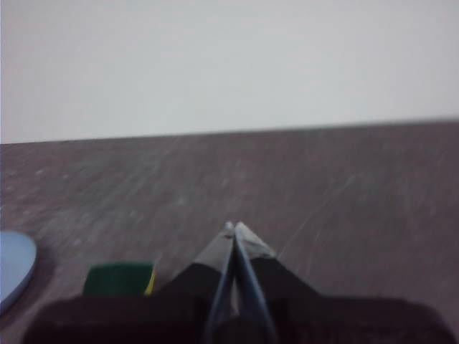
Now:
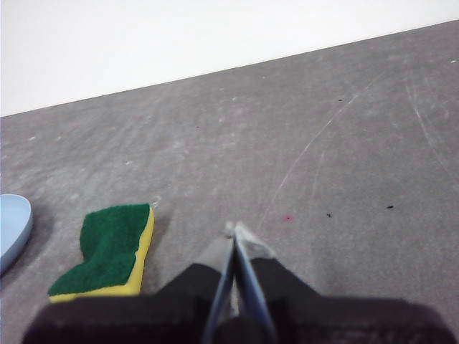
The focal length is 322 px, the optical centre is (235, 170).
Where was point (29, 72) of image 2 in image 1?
[45, 108]
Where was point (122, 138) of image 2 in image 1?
[128, 187]
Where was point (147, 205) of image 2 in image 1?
[150, 267]
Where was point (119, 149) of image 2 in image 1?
[125, 198]
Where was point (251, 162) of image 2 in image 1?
hidden
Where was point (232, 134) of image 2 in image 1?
[235, 199]
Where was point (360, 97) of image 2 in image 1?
[355, 181]
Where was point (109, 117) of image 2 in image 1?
[117, 163]
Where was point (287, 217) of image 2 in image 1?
hidden
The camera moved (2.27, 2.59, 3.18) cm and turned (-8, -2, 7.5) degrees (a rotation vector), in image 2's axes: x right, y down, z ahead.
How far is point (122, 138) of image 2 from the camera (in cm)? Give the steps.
In image 1: (128, 187)
Lens distortion: small
With the camera's turn undone = (128, 187) rotated by (8, 2, -7.5) degrees = (141, 155)
Disparity in x = 141 − 122 = 19 px
Pixels from centre = 141 − 235 = -94 px
Depth = (focal length × move right − pixels from centre × move ahead) / disparity = (322 × 2.27 − (-94) × 3.18) / 19 = (730.94 − (-298.92)) / 19 = 1029.86 / 19 = 54.2 cm
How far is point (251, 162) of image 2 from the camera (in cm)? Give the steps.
In image 1: hidden, so can't triangulate
Estimated depth ≈ 39.8 cm
